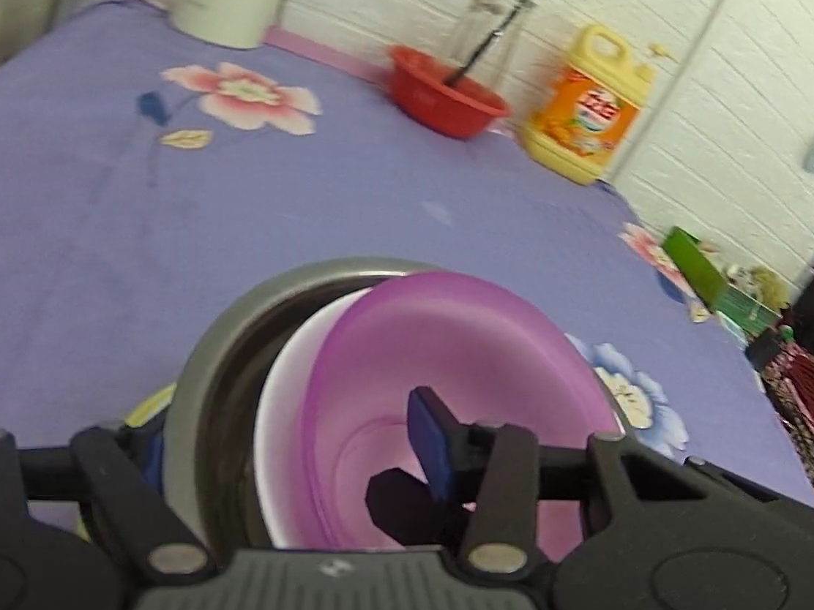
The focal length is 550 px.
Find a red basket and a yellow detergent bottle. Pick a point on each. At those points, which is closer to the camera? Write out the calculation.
Red basket: at (460, 113), depth ≈ 63.8 cm
Yellow detergent bottle: at (573, 136), depth ≈ 74.6 cm
Comparison: 63.8 < 74.6
Answer: red basket
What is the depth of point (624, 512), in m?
0.067
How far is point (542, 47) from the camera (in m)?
0.773
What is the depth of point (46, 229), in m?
0.265
